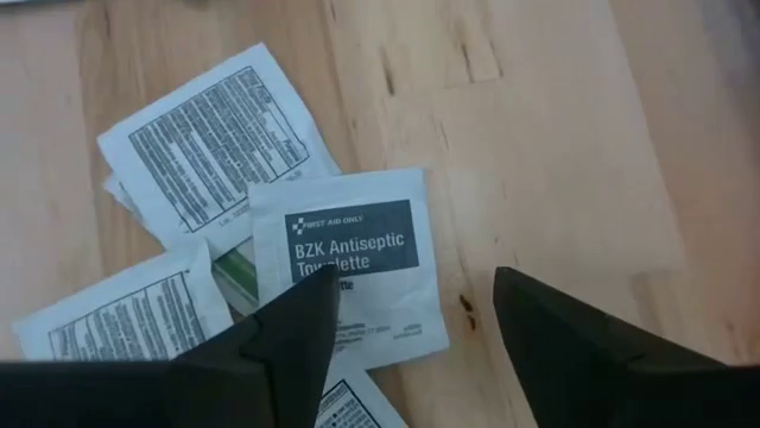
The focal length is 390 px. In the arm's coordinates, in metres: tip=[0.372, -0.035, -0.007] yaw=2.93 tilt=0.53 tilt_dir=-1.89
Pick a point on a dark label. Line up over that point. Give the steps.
Dark label: at (358, 238)
Going straight down, the gripper lands at: (414, 281)
Gap right in the image ≈ -0.017 m
Gap up in the image ≈ 0.013 m
Image right, in the arm's axes = (cos(yaw), sin(yaw)) = (cos(2.93), sin(2.93)) = (-0.978, 0.210)
Image up, in the arm's axes = (-sin(yaw), cos(yaw)) = (-0.210, -0.978)
Move = gap right · image right + gap up · image up = -0.017 · (-0.978, 0.210) + 0.013 · (-0.210, -0.978) = (0.014, -0.016) m
New position = tip + move = (0.372, -0.035) + (0.014, -0.016) = (0.386, -0.051) m
Distance to move = √(0.014² + (-0.016)²) = 0.021 m
Lined up to begin with (within 0.02 m)? 0.021 ≥ 0.02, so no
